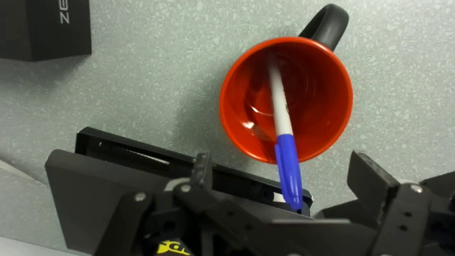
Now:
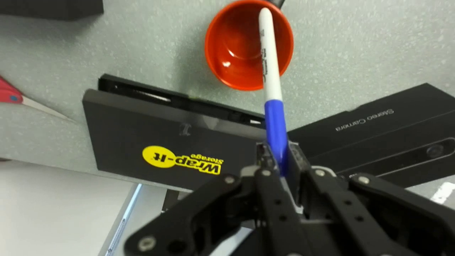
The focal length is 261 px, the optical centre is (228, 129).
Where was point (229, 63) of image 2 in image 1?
[250, 123]
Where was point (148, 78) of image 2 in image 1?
[142, 134]
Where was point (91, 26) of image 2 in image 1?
[74, 69]
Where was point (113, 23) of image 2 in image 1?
[103, 65]
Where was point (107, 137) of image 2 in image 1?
[79, 213]
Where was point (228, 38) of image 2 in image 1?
[250, 90]
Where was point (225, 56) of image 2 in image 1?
[246, 113]
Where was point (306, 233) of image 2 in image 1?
on the gripper
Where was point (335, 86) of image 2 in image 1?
[389, 154]
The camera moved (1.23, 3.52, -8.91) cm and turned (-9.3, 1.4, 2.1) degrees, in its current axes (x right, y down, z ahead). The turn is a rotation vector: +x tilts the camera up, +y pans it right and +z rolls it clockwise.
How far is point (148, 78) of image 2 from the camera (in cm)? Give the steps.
Match in image 1: (142, 134)
Lens distortion: small
With the camera's turn undone = (142, 134) rotated by (9.3, -1.4, -2.1) degrees = (133, 95)
Parallax in y = 95 − 78 = 17 px
Pixels from centre = 95 − 129 = -34 px
Depth = (focal length × move down − pixels from centre × move ahead) ÷ parallax = (261 × 3.52 − (-34) × (-8.91)) ÷ 17 = (918.72 − 302.94) ÷ 17 = 615.78 ÷ 17 = 36.2 cm
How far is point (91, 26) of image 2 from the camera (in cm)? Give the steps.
Match in image 1: (74, 69)
Lens distortion: small
With the camera's turn undone = (74, 69) rotated by (9.3, -1.4, -2.1) degrees = (54, 27)
Parallax in x = 54 − 91 = -37 px
Pixels from centre = 54 − 228 = -174 px
Depth = (focal length × move right − pixels from centre × move ahead) ÷ parallax = (261 × 1.23 − (-174) × (-8.91)) ÷ (-37) = (321.03 − 1550.34) ÷ (-37) = -1229.31 ÷ (-37) = 33.2 cm
